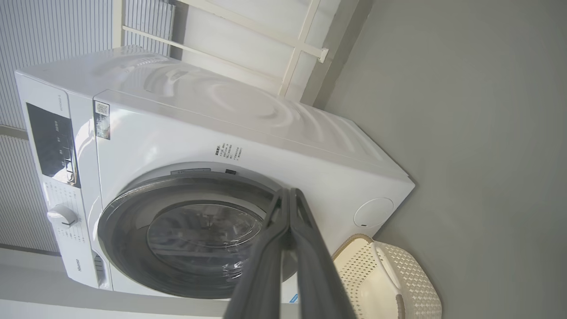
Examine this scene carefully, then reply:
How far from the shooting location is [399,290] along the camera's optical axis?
0.340 metres

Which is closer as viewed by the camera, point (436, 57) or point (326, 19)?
point (436, 57)

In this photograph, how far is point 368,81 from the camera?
809mm

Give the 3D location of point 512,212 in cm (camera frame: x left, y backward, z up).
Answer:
(-37.9, -33.2, -8.6)

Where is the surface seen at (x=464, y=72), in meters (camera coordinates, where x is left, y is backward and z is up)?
(-0.409, -0.458, 0.193)

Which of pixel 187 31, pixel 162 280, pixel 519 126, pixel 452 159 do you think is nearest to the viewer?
pixel 519 126

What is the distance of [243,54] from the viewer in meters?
1.038

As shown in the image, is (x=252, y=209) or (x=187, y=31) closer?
(x=252, y=209)

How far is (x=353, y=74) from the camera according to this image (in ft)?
3.040

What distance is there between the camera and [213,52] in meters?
1.026

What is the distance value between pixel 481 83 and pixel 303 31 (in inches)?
29.66

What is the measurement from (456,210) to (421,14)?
0.566 metres

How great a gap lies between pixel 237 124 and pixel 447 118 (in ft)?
1.540

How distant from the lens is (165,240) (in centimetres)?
49.3

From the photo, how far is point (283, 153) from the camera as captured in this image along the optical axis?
1.297 ft

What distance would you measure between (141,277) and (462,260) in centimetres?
68.9

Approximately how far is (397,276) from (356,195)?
0.164m

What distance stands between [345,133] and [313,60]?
66.5cm

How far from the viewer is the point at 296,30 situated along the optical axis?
1.015 meters

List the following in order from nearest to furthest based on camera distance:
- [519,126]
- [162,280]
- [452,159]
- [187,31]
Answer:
[519,126] → [452,159] → [162,280] → [187,31]

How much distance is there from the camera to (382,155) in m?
0.555

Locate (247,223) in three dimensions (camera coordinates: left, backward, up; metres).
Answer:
(0.072, -0.485, -0.142)

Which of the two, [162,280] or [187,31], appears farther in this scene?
[187,31]
